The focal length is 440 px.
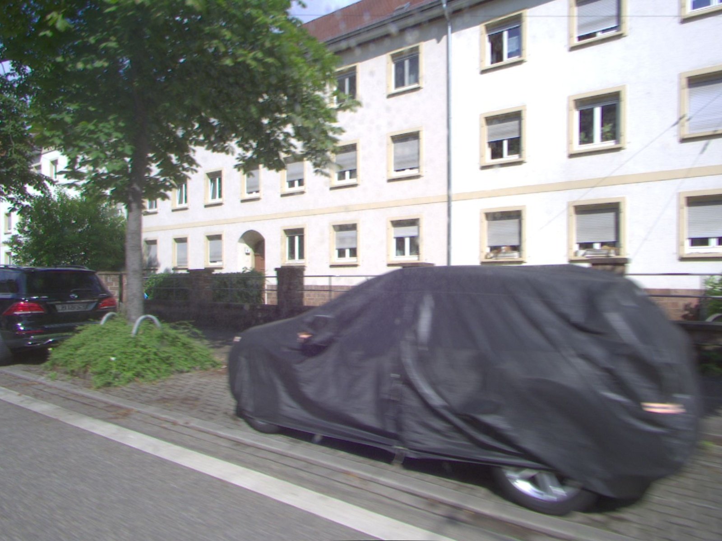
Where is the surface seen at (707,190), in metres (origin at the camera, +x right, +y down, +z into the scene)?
(8.87, -1.96, 10.93)

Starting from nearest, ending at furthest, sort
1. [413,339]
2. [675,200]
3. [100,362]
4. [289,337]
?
[413,339], [289,337], [100,362], [675,200]

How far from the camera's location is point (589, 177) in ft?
41.1

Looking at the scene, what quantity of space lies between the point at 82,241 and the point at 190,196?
5853 millimetres

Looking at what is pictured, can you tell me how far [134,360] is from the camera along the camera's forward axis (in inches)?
275

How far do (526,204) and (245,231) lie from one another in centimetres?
1286

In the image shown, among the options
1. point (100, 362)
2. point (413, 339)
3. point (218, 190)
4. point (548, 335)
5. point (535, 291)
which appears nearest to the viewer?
point (548, 335)

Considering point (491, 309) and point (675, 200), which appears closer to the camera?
point (491, 309)

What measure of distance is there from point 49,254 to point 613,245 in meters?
25.1

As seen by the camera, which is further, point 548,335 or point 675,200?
point 675,200

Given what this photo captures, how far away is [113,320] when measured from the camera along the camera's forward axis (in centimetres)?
851

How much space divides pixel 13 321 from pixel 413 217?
1151cm

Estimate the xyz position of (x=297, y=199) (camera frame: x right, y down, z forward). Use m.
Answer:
(-2.67, -2.90, 19.12)

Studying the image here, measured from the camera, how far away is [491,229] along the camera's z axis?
47.1 ft

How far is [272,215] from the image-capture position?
65.6ft

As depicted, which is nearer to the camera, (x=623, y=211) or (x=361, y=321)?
(x=361, y=321)

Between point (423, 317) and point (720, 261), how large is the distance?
11263mm

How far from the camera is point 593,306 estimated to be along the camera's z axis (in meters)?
2.92

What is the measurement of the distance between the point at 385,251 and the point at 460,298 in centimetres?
1311

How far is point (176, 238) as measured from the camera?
957 inches

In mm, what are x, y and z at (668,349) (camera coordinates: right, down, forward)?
(1947, 478, 2698)

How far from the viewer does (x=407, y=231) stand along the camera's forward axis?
53.1 feet

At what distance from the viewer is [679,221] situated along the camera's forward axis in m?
11.3
